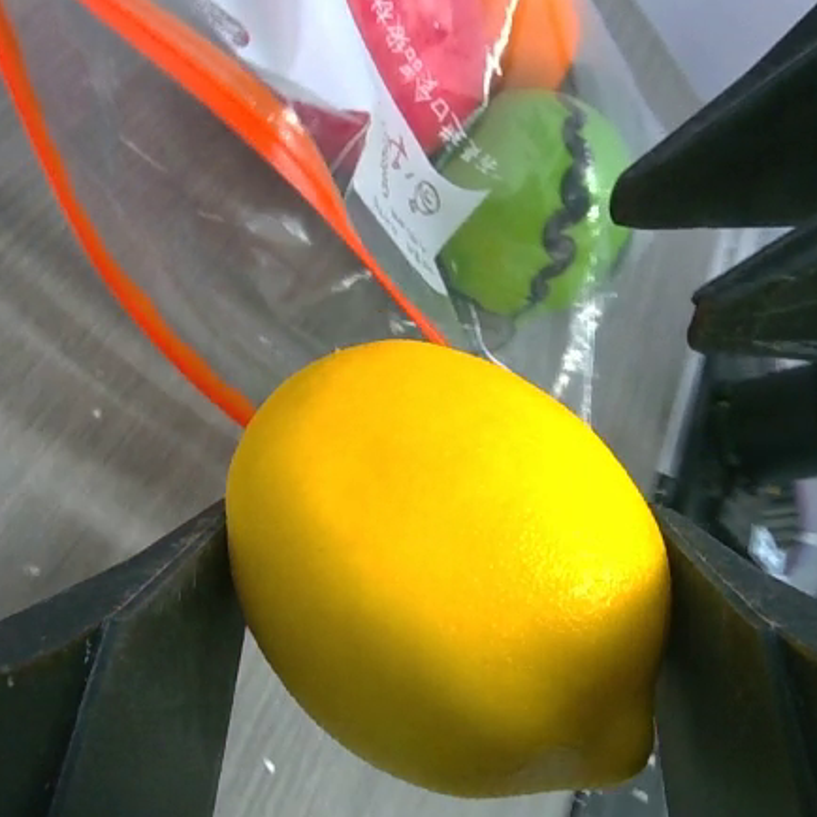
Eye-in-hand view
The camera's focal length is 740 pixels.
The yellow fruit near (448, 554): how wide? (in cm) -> 6.6 cm
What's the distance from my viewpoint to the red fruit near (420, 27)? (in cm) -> 21.4 cm
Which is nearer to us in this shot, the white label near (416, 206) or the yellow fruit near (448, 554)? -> the yellow fruit
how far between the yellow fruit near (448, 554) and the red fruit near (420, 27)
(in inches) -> 7.0 in
